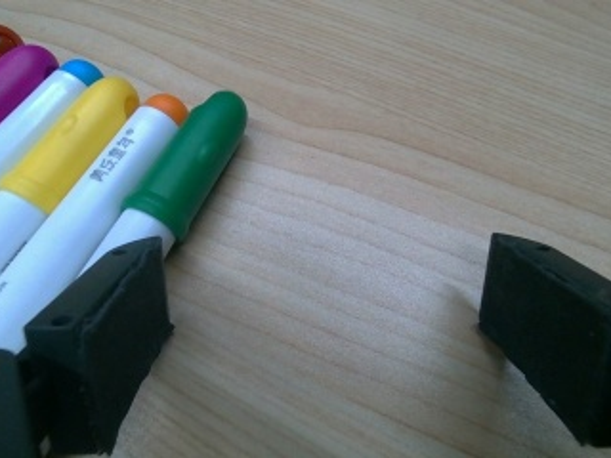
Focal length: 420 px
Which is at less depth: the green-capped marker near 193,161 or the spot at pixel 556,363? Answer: spot at pixel 556,363
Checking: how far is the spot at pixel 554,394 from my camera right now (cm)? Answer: 7.3
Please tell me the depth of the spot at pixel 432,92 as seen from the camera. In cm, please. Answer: 14.4
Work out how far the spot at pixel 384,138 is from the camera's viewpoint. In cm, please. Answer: 13.3
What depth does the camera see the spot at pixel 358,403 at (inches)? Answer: 3.7
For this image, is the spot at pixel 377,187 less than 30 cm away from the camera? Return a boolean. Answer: true
